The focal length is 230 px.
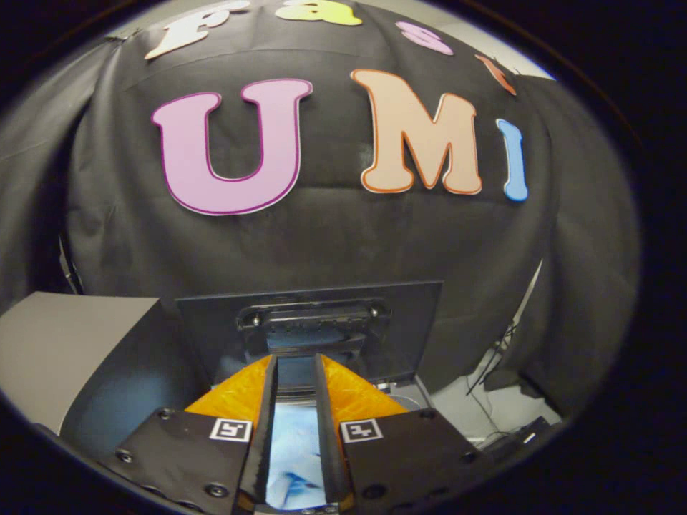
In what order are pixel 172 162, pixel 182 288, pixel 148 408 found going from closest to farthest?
pixel 148 408 < pixel 172 162 < pixel 182 288

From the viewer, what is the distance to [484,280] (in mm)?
593

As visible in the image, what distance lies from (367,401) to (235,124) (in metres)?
0.454

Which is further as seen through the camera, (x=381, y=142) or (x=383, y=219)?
(x=383, y=219)

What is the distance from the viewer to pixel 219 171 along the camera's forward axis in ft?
1.148

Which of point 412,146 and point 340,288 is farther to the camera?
point 412,146

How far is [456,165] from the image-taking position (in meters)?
0.429

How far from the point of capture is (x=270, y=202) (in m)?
0.389

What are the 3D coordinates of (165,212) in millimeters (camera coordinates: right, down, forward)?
(-353, -113, 367)

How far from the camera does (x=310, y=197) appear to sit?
0.400 m

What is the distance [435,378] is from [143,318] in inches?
37.67

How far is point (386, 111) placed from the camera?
0.337 metres

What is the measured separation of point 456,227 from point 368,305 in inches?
13.90

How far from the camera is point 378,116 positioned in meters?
0.340

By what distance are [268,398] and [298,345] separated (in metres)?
0.197

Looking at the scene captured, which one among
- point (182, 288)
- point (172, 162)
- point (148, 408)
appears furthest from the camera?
point (182, 288)

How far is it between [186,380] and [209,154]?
43.8cm

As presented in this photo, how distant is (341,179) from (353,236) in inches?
4.97

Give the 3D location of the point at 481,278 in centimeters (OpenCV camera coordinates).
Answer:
(39.8, 6.2, 58.6)

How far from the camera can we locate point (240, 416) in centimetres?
6.2

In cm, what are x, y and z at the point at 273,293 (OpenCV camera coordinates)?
(-7.7, 4.6, 24.6)

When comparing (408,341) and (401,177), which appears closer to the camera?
(408,341)

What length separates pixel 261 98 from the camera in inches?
11.60
